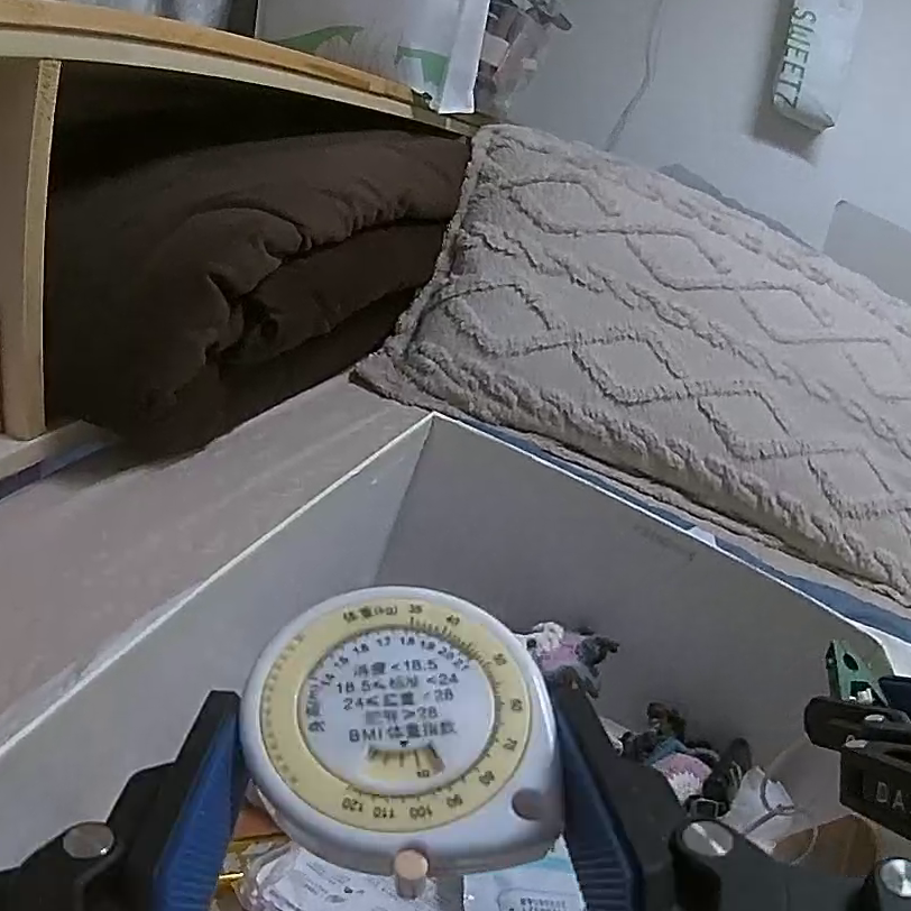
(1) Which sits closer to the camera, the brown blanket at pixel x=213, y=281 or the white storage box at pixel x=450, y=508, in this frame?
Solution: The white storage box is nearer the lens.
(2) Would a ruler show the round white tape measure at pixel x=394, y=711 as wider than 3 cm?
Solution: yes
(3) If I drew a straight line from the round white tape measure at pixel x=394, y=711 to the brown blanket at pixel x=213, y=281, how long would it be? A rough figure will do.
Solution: I get 37 cm.
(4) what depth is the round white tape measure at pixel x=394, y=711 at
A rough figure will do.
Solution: Somewhere near 11 cm.
